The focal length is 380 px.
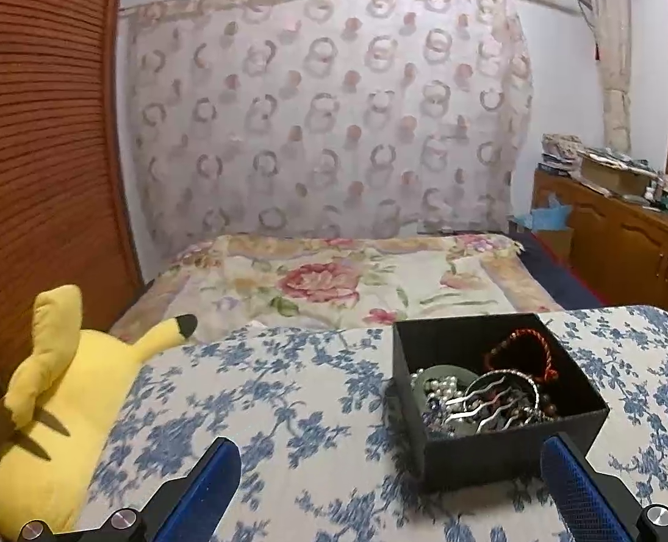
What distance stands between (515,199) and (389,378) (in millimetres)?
2194

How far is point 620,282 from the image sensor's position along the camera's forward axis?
1.349m

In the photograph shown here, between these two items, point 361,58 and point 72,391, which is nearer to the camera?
point 72,391

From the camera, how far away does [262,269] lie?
4.244ft

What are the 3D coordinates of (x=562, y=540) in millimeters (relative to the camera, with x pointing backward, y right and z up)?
(-151, 135, -160)

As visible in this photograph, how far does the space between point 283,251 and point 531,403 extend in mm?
1219

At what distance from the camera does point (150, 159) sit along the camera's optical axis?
1.940 metres

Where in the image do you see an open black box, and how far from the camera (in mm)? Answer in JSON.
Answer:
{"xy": [509, 455], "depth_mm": 189}

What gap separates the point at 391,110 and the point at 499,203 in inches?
33.53

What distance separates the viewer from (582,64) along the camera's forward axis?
1759mm

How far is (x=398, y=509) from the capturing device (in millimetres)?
196

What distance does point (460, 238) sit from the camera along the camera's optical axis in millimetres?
1454

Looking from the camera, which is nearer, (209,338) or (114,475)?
(114,475)

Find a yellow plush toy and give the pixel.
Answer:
[63, 406]

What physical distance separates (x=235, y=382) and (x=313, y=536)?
171 mm

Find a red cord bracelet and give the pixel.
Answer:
(521, 345)

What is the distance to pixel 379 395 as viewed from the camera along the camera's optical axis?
0.971ft

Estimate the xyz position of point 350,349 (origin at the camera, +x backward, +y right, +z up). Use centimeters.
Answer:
(-35.9, 1.6, -7.6)

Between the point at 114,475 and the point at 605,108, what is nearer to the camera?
the point at 114,475

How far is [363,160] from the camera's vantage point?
203.7 centimetres
